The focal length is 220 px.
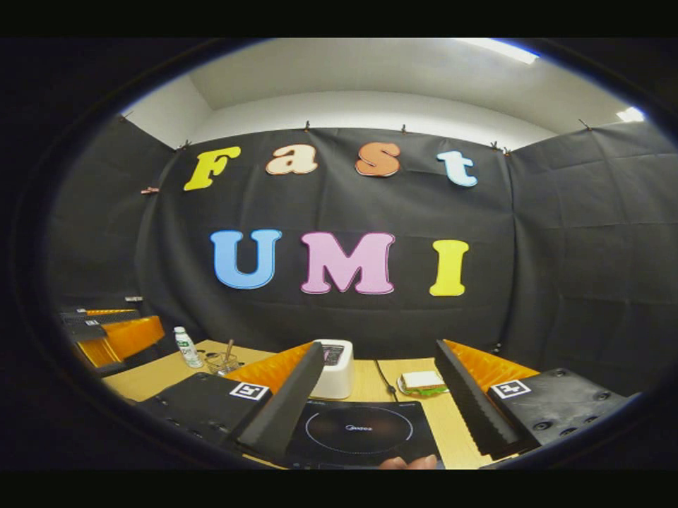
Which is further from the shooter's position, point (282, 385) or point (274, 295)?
point (274, 295)

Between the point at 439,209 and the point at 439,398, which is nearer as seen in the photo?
the point at 439,398

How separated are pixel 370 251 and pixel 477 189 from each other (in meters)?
0.570

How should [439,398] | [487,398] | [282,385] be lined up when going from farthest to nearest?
[439,398] > [282,385] > [487,398]

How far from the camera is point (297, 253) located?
0.800m

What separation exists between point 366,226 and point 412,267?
0.238 meters

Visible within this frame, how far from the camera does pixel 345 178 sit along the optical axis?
0.798 metres

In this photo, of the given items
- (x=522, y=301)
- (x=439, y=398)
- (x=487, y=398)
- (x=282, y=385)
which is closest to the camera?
(x=487, y=398)

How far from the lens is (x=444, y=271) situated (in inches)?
28.90

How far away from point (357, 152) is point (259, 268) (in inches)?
26.20

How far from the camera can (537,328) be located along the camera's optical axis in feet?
1.683

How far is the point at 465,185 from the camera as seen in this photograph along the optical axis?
74.4 centimetres

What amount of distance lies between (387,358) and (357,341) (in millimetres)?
143

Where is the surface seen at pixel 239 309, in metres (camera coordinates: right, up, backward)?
(-0.444, -0.255, -0.819)

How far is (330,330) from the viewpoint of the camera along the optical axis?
30.13 inches

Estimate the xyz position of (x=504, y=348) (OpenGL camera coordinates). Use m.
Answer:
(0.732, -0.481, -0.647)

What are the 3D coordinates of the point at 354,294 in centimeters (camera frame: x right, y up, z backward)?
(5.3, -16.6, -76.4)

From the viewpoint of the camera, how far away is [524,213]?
0.650 metres

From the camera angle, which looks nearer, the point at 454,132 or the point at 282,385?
the point at 282,385

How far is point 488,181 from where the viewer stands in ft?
2.399

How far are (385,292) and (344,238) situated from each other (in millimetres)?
267

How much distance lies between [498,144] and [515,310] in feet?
3.316

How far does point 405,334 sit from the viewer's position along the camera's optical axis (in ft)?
2.410
